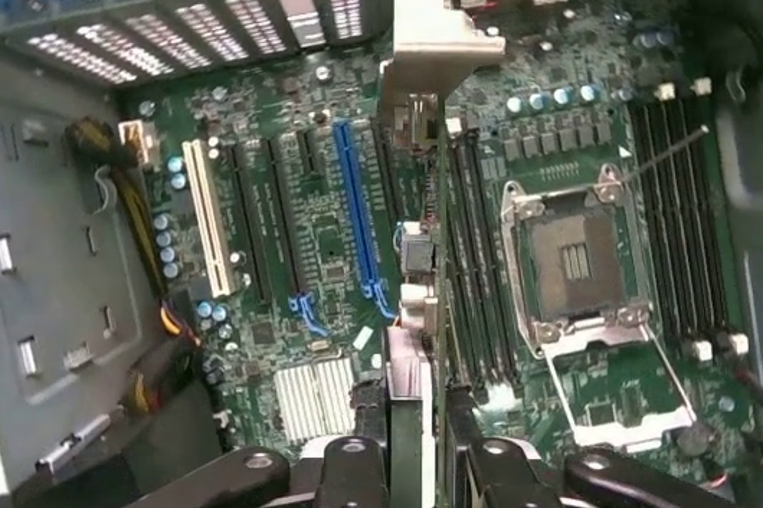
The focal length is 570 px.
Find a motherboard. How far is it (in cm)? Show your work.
Pixel: (282, 190)
Edge pixels: (193, 311), (725, 204)
Size in the image = √((725 - 193)² + (311 - 204)²) = 543 px
Real size ≈ 30.7 cm
Distance = focal length · real size / size in the image = 570 · 30.7 / 543 = 32.2 cm
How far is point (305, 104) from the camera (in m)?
0.317
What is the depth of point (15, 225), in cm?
21.1
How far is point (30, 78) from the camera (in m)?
0.239
